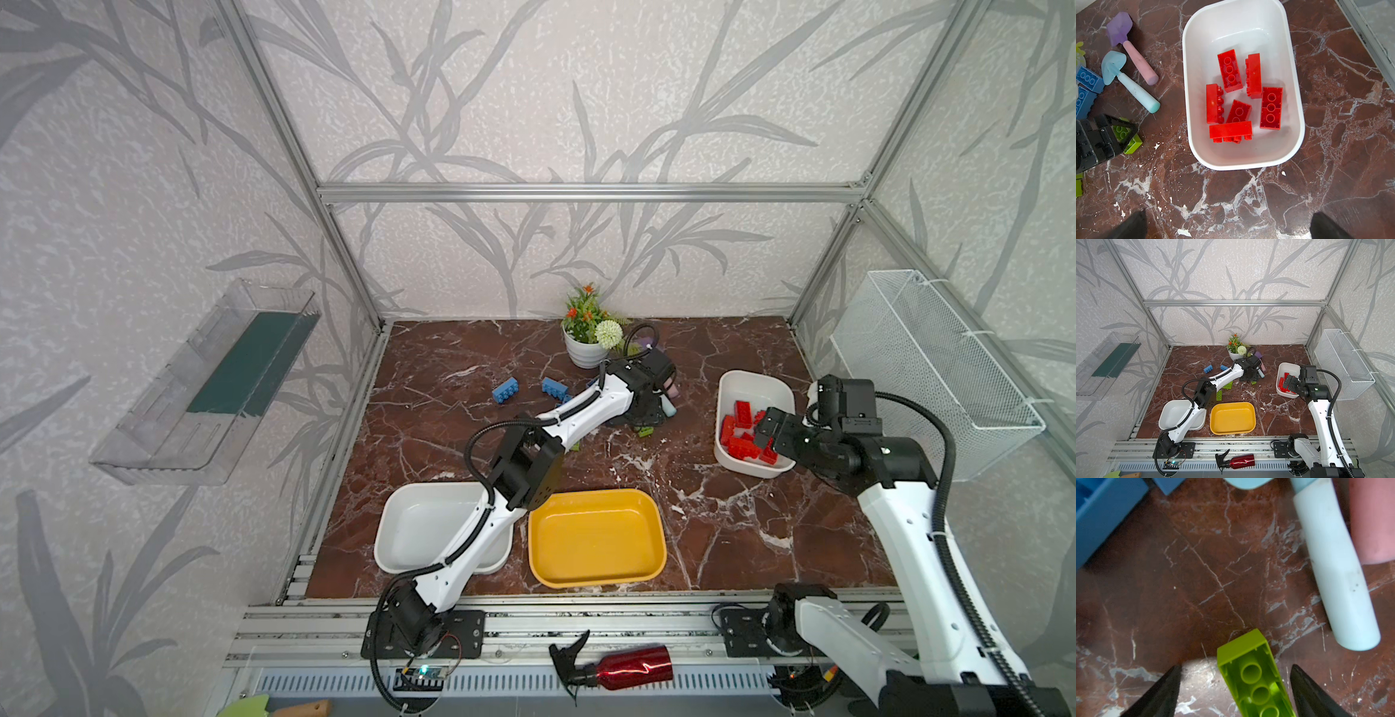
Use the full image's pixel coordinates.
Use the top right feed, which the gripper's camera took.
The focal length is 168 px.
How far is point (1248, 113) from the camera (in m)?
0.275
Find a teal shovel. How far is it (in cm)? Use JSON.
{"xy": [1127, 81], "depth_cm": 33.6}
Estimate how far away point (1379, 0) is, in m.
0.282
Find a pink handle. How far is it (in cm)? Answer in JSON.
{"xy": [1130, 49], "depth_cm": 34.5}
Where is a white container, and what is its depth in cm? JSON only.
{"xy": [1241, 6], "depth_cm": 27.2}
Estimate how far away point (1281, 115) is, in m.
0.281
